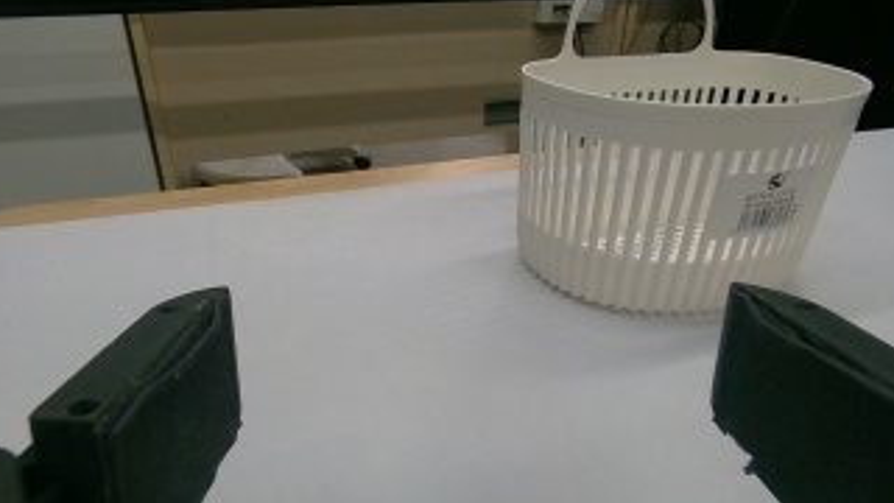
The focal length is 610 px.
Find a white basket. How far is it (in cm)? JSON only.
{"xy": [691, 185], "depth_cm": 25.0}
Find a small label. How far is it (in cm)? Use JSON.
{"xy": [778, 199], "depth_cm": 25.8}
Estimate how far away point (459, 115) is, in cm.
155.5
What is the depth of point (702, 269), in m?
0.271
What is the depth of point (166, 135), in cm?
135.8
